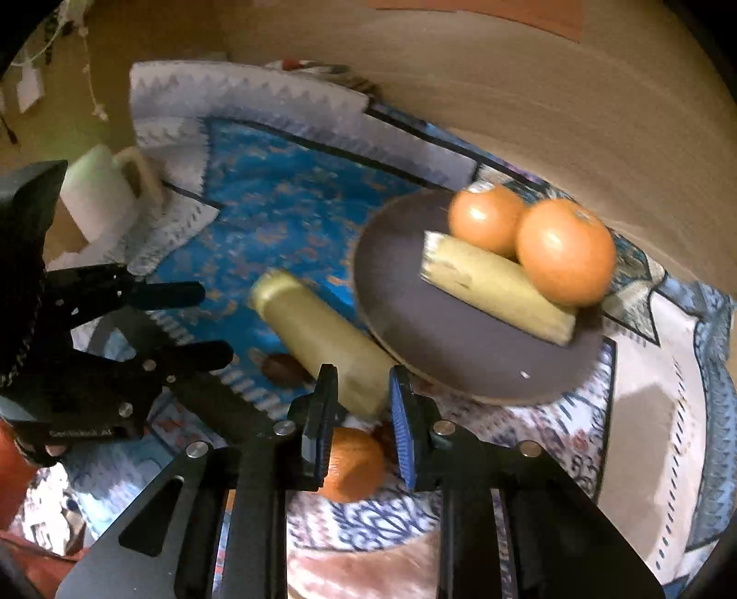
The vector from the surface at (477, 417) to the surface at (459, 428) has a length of 8.2 cm.
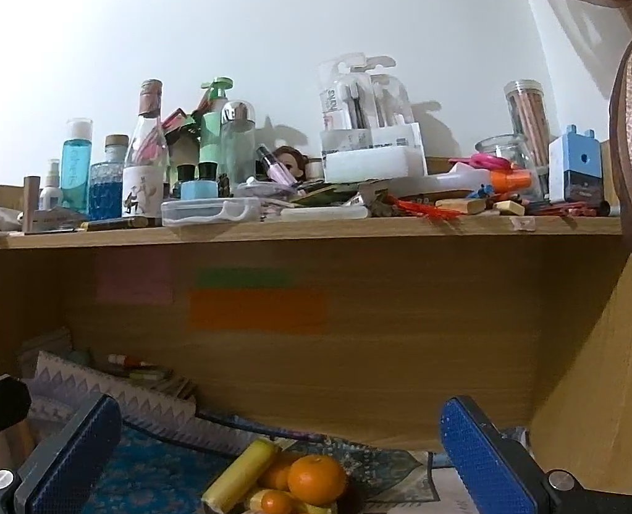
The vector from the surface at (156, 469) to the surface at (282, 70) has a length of 61.2 cm.
